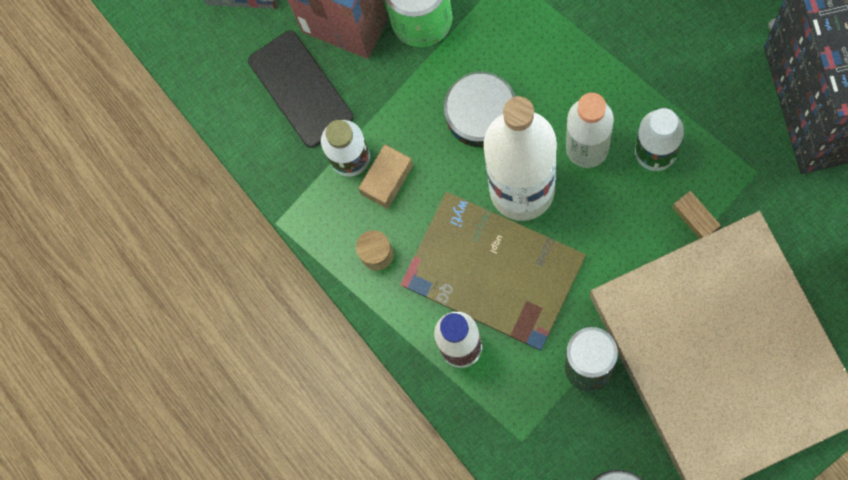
In this image, the point at (214, 220) is behind the cylinder located at (374, 250) by roughly 78 cm.
Relative to the camera, the bottle located at (345, 147) sits at a depth of 166 cm.
The distance from the bottle located at (345, 147) to the box located at (386, 176) is 7 cm.
